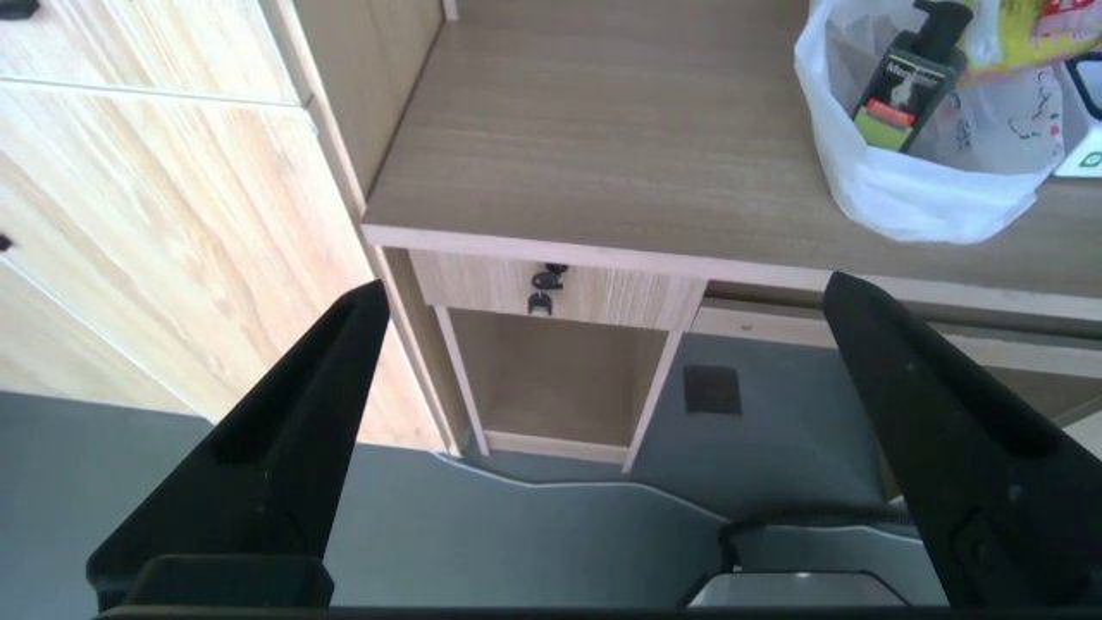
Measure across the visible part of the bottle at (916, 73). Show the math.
Actual size: about 6.0 cm
Opposite edges: (884, 55), (948, 92)
Size in pixels = sqrt((948 - 884)^2 + (92 - 55)^2) = 74 px
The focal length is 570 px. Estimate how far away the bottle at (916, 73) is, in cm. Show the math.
Depth = focal length * actual size / size in pixels = 570 * 6.0 / 74 = 46.2 cm
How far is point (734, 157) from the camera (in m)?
0.52
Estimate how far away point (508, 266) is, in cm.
50.6
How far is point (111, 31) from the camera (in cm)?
35.8
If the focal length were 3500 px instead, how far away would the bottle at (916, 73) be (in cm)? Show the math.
Depth = focal length * actual size / size in pixels = 3500 * 6.0 / 74 = 283.8 cm
